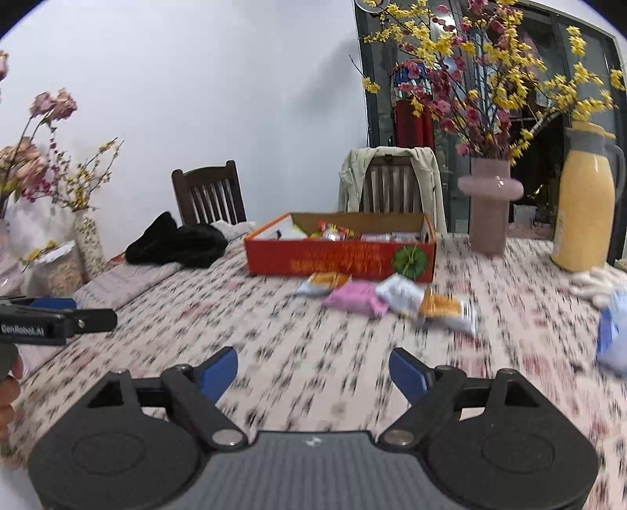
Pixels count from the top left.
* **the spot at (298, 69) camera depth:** 1632 mm
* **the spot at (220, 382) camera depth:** 110 mm
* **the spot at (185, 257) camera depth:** 595 mm
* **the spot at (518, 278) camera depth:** 423 mm
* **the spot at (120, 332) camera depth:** 371 mm
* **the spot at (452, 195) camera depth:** 1996 mm
